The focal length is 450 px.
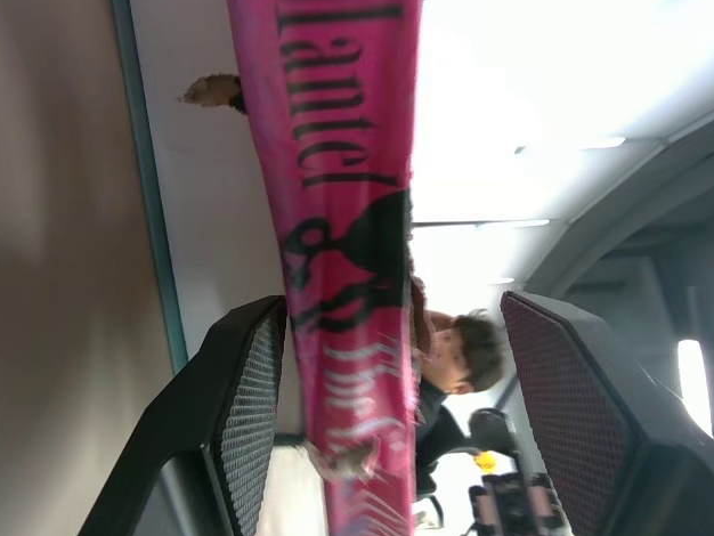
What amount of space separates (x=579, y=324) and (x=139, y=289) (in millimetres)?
93

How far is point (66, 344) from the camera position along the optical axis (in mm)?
82

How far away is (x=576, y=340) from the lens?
0.240 ft

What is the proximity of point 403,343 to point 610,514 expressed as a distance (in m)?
0.042

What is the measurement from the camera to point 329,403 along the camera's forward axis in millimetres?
94

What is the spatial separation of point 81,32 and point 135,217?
0.125 ft

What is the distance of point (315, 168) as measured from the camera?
0.078 m

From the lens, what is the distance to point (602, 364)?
68 millimetres

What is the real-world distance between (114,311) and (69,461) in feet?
0.098

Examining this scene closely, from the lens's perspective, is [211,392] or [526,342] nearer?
[211,392]

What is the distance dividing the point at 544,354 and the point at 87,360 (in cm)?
8.8

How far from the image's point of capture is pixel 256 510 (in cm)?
7.6

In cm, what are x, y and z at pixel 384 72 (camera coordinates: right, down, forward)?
(0.5, -3.2, 7.4)

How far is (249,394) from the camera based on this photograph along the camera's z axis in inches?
2.87

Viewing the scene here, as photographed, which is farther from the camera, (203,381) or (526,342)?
(526,342)

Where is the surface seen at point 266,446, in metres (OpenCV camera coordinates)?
(-0.017, 0.033, 0.084)

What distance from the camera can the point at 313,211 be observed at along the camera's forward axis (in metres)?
0.080

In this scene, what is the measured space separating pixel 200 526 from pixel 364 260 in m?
0.048

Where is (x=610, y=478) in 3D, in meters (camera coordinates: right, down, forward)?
(0.036, 0.030, 0.062)

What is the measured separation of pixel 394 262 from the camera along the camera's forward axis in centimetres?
8.2

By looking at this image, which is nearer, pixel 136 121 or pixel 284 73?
pixel 284 73
